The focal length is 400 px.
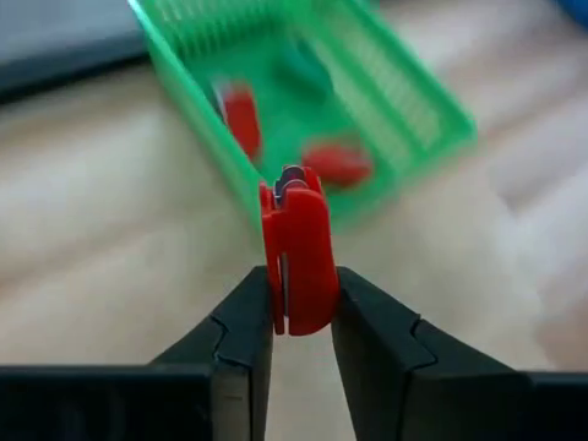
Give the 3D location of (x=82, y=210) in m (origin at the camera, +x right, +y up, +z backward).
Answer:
(-0.105, 0.005, -0.188)

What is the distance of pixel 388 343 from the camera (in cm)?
6.7

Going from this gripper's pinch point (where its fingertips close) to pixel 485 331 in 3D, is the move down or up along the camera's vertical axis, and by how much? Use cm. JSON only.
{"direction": "down", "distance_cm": 3.8}

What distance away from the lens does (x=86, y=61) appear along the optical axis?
8.60 inches

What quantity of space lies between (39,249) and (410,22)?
0.291 m

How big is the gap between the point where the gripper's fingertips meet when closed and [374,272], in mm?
110

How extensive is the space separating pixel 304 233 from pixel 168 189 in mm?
138

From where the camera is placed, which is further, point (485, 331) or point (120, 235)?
point (485, 331)

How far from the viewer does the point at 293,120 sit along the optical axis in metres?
0.238

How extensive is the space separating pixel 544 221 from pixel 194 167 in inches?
8.42

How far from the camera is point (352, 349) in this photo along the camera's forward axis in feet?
0.266

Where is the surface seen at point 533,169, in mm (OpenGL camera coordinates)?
(156, 33, -270)

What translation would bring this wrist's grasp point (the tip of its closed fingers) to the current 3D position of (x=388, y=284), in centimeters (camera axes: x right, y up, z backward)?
(4.7, -1.4, -10.2)

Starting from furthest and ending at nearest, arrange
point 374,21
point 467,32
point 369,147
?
point 467,32, point 369,147, point 374,21

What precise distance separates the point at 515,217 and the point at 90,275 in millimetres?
241

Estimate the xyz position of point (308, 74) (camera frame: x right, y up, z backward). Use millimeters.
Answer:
(8, 88, -239)

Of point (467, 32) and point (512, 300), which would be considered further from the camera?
point (467, 32)

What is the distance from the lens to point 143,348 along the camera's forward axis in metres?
0.171

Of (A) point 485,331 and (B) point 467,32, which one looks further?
(B) point 467,32

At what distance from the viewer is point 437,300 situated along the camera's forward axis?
0.214 m

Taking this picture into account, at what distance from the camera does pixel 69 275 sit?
0.175 metres

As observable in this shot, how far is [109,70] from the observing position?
22.5cm

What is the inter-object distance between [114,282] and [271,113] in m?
0.129

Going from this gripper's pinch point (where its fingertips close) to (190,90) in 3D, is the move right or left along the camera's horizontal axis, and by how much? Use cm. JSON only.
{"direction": "left", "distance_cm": 4.6}

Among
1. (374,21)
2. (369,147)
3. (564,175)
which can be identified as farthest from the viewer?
(564,175)

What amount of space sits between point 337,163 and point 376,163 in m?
0.034

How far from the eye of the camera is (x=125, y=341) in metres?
0.170
